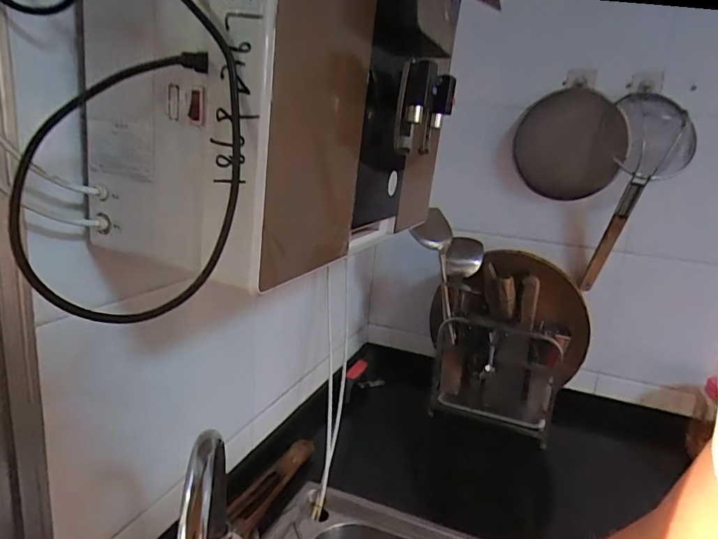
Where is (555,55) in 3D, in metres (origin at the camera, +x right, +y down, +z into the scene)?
(0.433, -0.472, 1.078)

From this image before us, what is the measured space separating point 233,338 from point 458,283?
1.612 ft

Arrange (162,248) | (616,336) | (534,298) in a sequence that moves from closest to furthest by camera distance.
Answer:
(162,248) < (534,298) < (616,336)

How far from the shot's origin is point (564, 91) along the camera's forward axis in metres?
1.033

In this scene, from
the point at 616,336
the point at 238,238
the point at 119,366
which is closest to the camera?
the point at 238,238

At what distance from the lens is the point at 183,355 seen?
0.799m

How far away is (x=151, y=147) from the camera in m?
0.424

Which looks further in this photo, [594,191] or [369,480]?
[369,480]

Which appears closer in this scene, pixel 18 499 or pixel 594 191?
pixel 18 499

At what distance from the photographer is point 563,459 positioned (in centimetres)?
120.1

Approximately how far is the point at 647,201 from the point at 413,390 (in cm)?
68.0

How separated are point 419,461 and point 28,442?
93.4 cm

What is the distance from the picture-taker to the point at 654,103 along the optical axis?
3.187 ft

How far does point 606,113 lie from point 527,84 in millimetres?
178

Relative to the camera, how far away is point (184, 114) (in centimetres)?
40.8

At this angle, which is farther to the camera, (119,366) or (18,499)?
(119,366)

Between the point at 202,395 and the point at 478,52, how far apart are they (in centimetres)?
78.6

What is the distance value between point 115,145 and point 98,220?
0.075 m

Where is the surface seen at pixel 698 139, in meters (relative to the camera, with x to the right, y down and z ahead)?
(0.665, -0.254, 0.957)

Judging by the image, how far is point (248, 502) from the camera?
0.769m

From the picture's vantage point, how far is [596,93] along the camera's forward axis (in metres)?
1.008

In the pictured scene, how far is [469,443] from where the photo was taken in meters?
1.237

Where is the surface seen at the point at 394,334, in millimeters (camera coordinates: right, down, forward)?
(100, 183, 1373)
